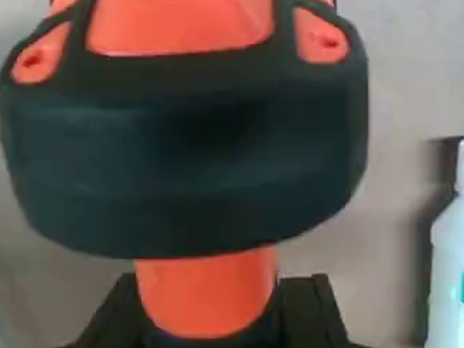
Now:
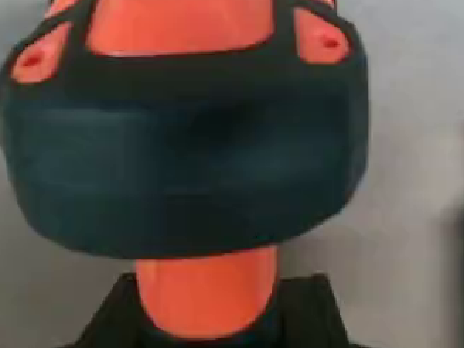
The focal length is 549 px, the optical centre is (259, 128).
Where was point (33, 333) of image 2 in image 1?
[69, 298]
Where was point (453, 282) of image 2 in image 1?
[411, 271]
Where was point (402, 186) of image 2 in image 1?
[371, 190]
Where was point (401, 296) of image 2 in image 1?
[368, 281]
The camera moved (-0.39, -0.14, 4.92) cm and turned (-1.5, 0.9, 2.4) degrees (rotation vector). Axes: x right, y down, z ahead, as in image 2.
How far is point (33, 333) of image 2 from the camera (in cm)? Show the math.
Match in image 1: (69, 298)
Lens distortion: small
Corrected for the turn = (69, 298) rotated by (1.5, -0.9, -2.4) degrees = (68, 291)
Shift in y = 291 - 333 = -42 px
Pixels from centre = 291 - 128 = 163 px
Depth = (focal length * move down - pixels from centre * move ahead) / shift = (549 * (-0.14) - 163 * 4.92) / (-42) = (-76.86 - 801.96) / (-42) = -878.82 / (-42) = 20.9 cm
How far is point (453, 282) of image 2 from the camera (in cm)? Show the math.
Match in image 1: (411, 271)
Lens distortion: small
Corrected for the turn = (411, 271) rotated by (1.5, -0.9, -2.4) degrees = (406, 249)
Shift in x = 406 - 453 = -47 px
Pixels from centre = 406 - 259 = 147 px
Depth = (focal length * move right - pixels from centre * move ahead) / shift = (549 * (-0.39) - 147 * 4.92) / (-47) = (-214.11 - 723.24) / (-47) = -937.35 / (-47) = 19.9 cm
